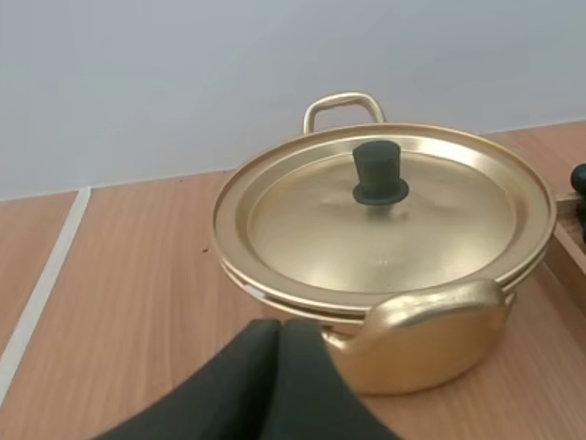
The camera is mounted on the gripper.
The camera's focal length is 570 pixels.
depth to the spot at pixel (115, 77): 450 mm
lid knob position in the image: (381, 173)
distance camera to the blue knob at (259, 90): blue knob not visible
range the spot at pixel (444, 247) to the spot at pixel (538, 386): 86 mm
sensor-to-lidded pot at (370, 236) distance: 258 mm
